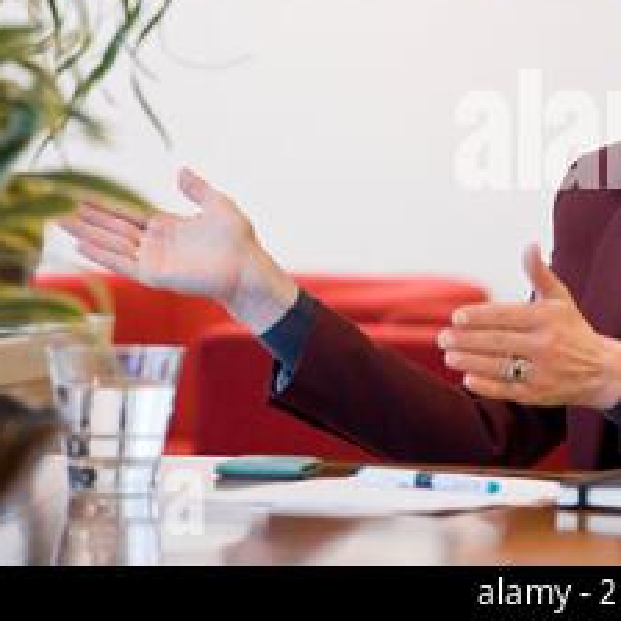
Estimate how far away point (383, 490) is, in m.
2.36
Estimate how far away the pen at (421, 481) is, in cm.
240.7
